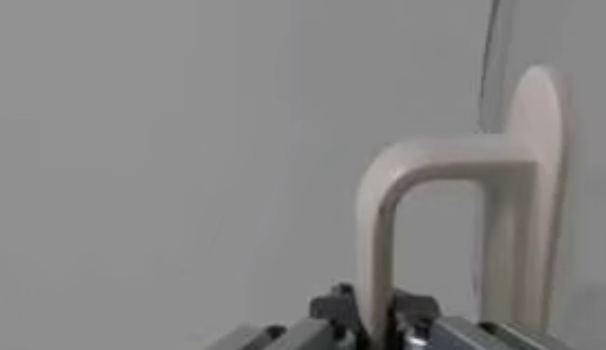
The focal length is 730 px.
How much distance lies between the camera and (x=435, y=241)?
0.572 meters

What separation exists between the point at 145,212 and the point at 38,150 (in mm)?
96

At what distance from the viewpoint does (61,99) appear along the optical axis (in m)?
0.566

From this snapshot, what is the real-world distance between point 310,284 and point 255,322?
57 mm

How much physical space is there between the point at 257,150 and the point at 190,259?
106 millimetres

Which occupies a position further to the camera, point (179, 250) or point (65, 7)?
point (179, 250)

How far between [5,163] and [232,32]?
0.211 m

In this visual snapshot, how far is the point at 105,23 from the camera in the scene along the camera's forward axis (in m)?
0.547

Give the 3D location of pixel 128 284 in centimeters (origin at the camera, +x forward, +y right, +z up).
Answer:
(60.4, -14.1, -8.7)

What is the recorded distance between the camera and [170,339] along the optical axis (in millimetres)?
616

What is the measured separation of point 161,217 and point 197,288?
0.065 meters

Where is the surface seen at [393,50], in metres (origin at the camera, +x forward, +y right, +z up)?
(0.533, 0.067, 0.092)

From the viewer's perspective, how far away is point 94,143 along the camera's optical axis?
57.4cm

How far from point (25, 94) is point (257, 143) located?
183 millimetres

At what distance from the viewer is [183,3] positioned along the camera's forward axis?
537mm

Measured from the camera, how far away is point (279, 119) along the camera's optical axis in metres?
0.555

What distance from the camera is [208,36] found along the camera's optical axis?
54.2 cm

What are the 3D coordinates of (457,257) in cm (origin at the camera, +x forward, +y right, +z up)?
(57.5, 12.2, -6.4)

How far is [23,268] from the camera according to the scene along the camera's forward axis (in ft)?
1.997
